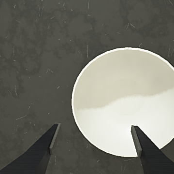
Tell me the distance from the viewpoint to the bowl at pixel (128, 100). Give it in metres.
0.324 metres
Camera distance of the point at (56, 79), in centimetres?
35.6 centimetres
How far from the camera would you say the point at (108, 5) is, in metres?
0.304 metres
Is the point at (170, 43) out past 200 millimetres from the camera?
yep
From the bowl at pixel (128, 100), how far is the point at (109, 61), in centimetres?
9.5 centimetres
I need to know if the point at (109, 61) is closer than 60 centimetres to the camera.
yep
